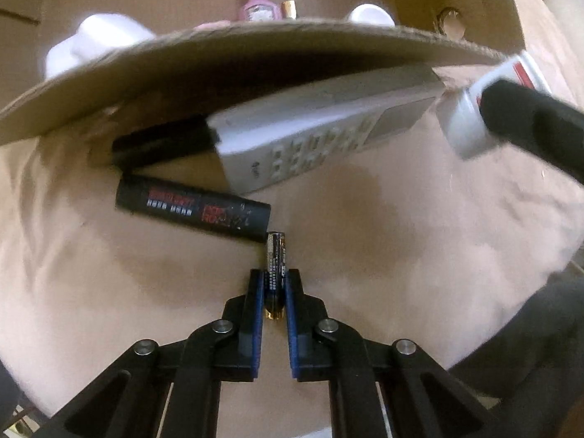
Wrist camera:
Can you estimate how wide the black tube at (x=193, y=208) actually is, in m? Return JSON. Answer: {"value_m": 0.019}
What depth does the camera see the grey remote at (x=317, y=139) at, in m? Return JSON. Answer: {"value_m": 0.098}
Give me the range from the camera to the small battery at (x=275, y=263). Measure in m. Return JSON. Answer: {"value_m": 0.115}
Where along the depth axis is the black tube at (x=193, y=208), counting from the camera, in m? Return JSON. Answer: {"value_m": 0.113}
